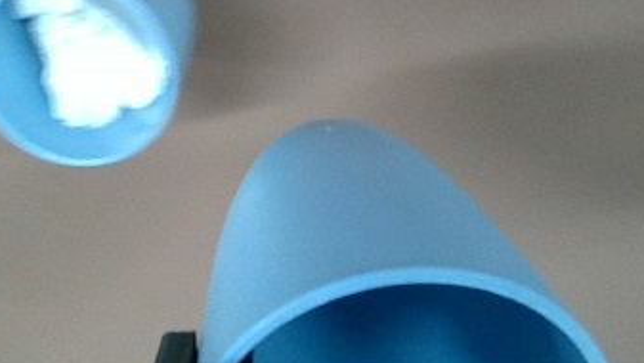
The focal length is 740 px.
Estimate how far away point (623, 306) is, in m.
0.41
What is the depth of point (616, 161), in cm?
38.1
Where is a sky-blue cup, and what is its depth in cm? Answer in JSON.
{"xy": [407, 318], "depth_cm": 20.7}
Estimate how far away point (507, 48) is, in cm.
36.3
